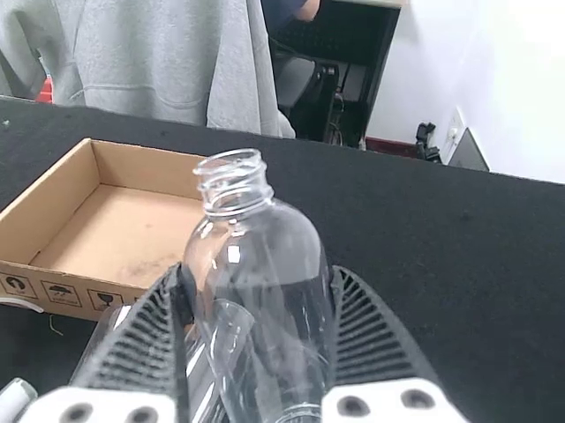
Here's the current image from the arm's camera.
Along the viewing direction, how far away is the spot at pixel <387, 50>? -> 175.0 cm.
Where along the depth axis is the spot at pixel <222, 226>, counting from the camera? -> 11.2 cm.
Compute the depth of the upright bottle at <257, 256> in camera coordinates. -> 11.1 cm.
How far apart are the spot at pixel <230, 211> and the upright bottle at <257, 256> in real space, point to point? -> 1.5 cm.
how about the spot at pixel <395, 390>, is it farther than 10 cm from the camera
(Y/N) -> N.
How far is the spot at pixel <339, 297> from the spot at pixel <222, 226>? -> 3.8 cm.
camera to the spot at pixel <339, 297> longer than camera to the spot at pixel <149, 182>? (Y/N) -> N.
